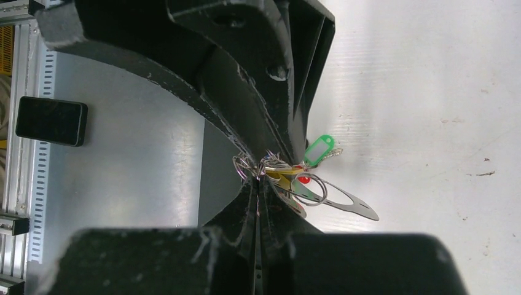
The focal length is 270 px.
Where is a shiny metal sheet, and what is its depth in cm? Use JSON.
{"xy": [122, 153], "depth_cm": 45.3}
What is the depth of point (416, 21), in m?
0.327
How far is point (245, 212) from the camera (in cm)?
9.2
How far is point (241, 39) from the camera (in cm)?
7.9
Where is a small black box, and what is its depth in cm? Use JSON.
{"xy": [50, 120], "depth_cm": 48.5}
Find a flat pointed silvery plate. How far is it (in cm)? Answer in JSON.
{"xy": [347, 203], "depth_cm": 34.3}
